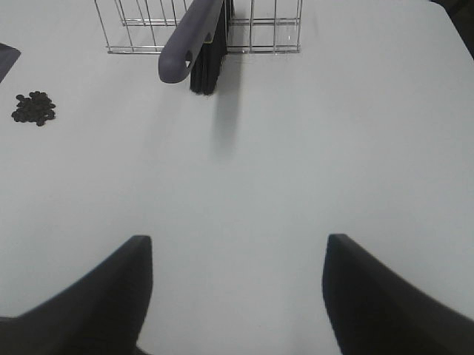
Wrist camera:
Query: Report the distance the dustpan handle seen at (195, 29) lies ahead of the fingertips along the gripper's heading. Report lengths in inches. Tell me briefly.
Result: The approach-axis offset between the TCP and the dustpan handle seen at (195, 29) is 11.7 inches.
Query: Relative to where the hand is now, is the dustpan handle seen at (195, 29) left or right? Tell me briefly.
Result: To line up with the dustpan handle seen at (195, 29), the gripper must shift left.
